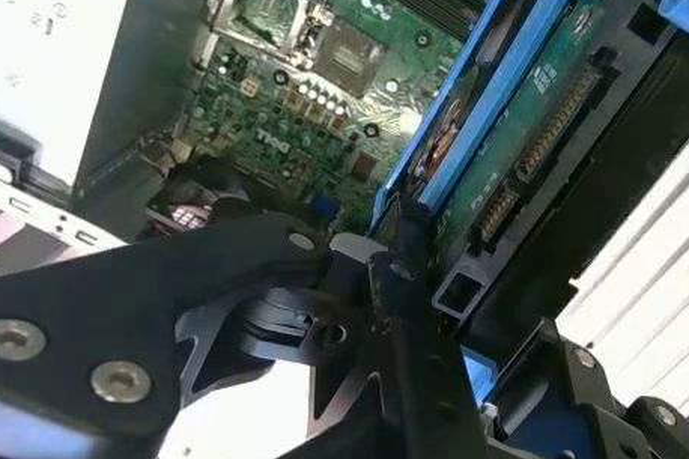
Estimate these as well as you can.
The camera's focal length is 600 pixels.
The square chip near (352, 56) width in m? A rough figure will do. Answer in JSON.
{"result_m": 0.04}
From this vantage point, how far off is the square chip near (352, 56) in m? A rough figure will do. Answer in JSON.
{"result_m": 0.42}
